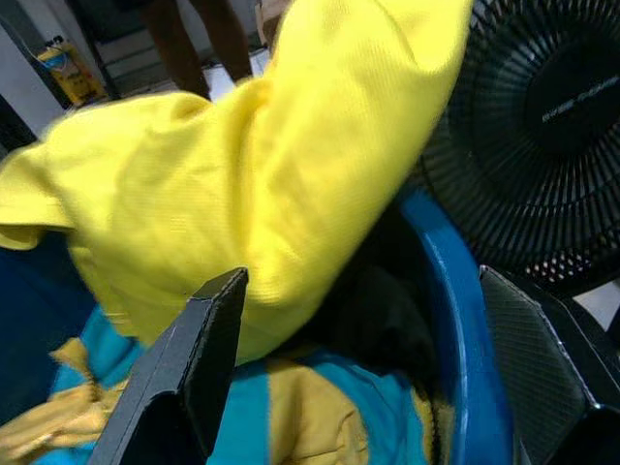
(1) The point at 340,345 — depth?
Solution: 23.3 cm
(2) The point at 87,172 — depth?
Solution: 21.6 cm
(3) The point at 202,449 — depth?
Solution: 7.7 cm
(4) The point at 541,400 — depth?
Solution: 7.7 cm
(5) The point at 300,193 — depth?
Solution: 17.6 cm
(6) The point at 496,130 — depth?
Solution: 32.7 cm
